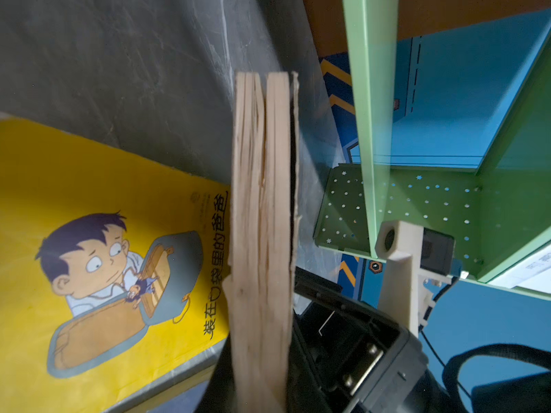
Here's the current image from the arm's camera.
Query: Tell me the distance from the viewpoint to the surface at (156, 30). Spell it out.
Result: Fifteen centimetres.
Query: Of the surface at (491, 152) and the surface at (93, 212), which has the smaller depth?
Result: The surface at (93, 212).
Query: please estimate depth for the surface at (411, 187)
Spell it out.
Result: Forty-nine centimetres.
